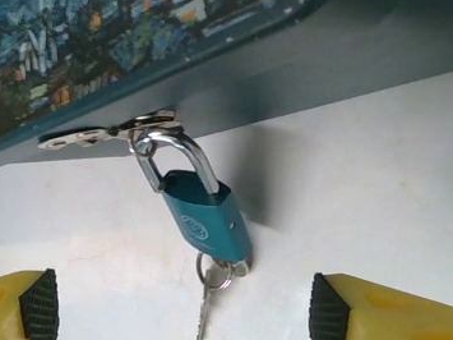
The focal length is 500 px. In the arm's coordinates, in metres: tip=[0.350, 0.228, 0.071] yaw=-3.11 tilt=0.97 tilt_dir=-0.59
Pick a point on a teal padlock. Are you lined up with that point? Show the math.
Teal padlock: at (206, 212)
Going straight down, the gripper lands at: (356, 249)
Error right in the image ~ -0.029 m
Error up in the image ~ 0.009 m
Image right, in the arm's axes = (cos(yaw), sin(yaw)) = (cos(-3.11), sin(-3.11)) = (-1.000, -0.032)
Image up, in the arm's axes = (-sin(yaw), cos(yaw)) = (0.032, -1.000)
Move = error right * image right + error up * image up = -0.029 * (-1.000, -0.032) + 0.009 * (0.032, -1.000) = (0.029, -0.008) m
Goal = tip + move = (0.350, 0.228) + (0.029, -0.008) = (0.379, 0.220) m
Distance to move = sqrt(0.029**2 + (-0.008)**2) = 0.030 m
Lined up (within 0.02 m)? 0.030 >= 0.02, so no
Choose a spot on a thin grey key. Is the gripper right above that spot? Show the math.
Thin grey key: at (203, 306)
Going straight down, the gripper lands at: (356, 249)
Error right in the image ~ -0.058 m
Error up in the image ~ -0.029 m
Image right, in the arm's axes = (cos(yaw), sin(yaw)) = (cos(-3.11), sin(-3.11)) = (-1.000, -0.032)
Image up, in the arm's axes = (-sin(yaw), cos(yaw)) = (0.032, -1.000)
Move = error right * image right + error up * image up = -0.058 * (-1.000, -0.032) + (-0.029) * (0.032, -1.000) = (0.057, 0.031) m
Goal = tip + move = (0.350, 0.228) + (0.057, 0.031) = (0.407, 0.259) m
Distance to move = sqrt(0.057**2 + 0.031**2) = 0.065 m
Lined up (within 0.02 m)? 0.065 >= 0.02, so no
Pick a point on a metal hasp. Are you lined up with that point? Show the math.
Metal hasp: at (110, 132)
Going straight down, the gripper lands at: (356, 249)
Error right in the image ~ -0.031 m
Error up in the image ~ 0.031 m
Image right, in the arm's axes = (cos(yaw), sin(yaw)) = (cos(-3.11), sin(-3.11)) = (-1.000, -0.032)
Image up, in the arm's axes = (-sin(yaw), cos(yaw)) = (0.032, -1.000)
Move = error right * image right + error up * image up = -0.031 * (-1.000, -0.032) + 0.031 * (0.032, -1.000) = (0.032, -0.030) m
Goal = tip + move = (0.350, 0.228) + (0.032, -0.030) = (0.382, 0.198) m
Distance to move = sqrt(0.032**2 + (-0.030)**2) = 0.044 m
Lined up (within 0.02 m)? 0.044 >= 0.02, so no
